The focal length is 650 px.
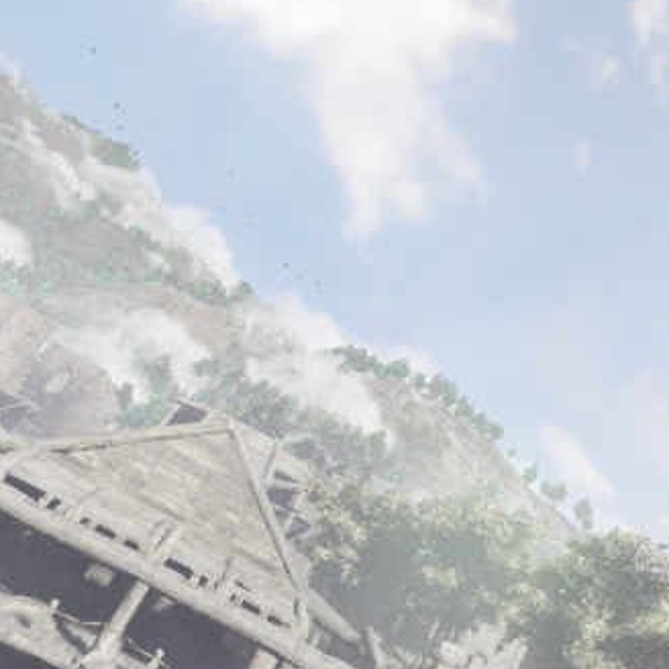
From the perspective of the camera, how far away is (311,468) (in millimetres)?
42862

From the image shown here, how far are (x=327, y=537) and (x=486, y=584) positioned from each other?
739 cm

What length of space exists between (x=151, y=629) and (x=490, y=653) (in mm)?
32815

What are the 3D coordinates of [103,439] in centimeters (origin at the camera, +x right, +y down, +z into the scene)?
(-635, 287, 2046)

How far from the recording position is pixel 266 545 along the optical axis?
67.4 feet

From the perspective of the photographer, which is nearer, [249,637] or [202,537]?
[249,637]

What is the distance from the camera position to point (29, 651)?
1663 centimetres

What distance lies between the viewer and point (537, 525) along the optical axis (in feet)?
96.2

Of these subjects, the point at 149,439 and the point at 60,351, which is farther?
the point at 60,351

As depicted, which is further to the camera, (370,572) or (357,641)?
(370,572)

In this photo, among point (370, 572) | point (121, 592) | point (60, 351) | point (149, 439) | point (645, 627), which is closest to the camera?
point (645, 627)

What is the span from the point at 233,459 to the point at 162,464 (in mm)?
1990

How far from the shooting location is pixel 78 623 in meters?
19.0

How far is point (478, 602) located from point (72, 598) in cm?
1840

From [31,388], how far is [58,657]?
5832 centimetres

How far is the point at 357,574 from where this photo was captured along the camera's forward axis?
3089 cm

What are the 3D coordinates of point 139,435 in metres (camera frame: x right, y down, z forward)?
(-5.40, 2.81, 20.61)

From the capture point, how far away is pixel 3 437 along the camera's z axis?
957 inches

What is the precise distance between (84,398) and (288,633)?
5821 cm

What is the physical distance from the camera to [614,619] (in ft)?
60.4

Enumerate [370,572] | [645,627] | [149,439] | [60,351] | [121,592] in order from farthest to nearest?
1. [60,351]
2. [370,572]
3. [149,439]
4. [121,592]
5. [645,627]

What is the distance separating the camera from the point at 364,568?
106 ft

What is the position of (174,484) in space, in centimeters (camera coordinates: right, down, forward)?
(-439, 423, 2058)
